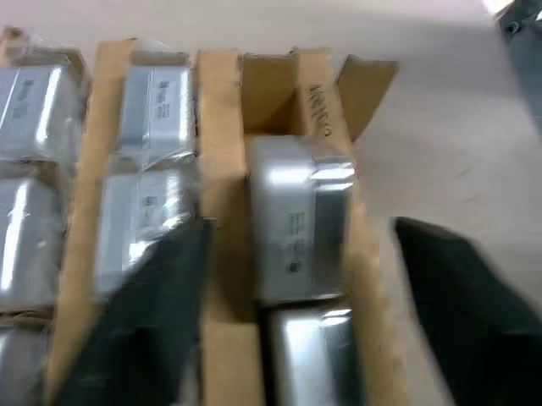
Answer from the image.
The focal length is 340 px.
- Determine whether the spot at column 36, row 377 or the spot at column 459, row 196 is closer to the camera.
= spot at column 36, row 377
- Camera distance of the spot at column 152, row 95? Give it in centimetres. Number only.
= 12.1
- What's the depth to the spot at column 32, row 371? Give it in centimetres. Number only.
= 9.1
